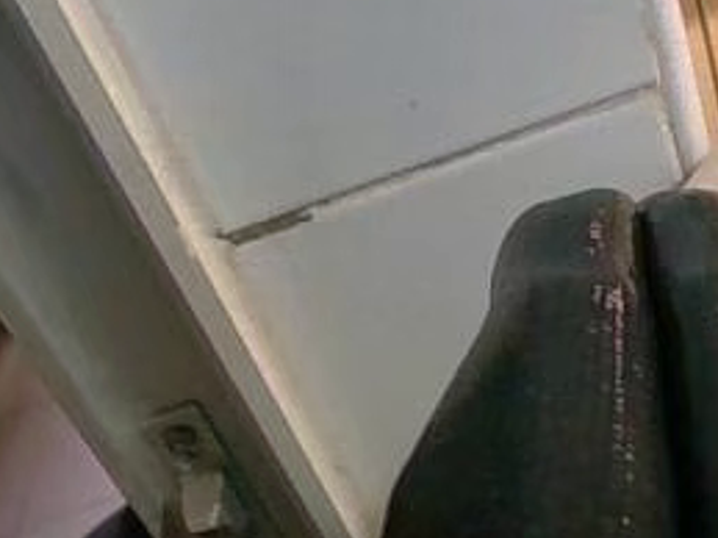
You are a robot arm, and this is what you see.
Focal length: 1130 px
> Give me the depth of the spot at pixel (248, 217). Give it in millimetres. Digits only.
282
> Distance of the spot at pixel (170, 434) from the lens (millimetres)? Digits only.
334
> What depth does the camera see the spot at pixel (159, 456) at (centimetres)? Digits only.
33.8
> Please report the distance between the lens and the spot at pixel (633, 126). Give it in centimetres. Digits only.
27.0
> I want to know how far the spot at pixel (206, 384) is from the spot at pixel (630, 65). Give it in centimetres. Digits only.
14.8
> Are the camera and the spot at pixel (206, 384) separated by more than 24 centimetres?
yes
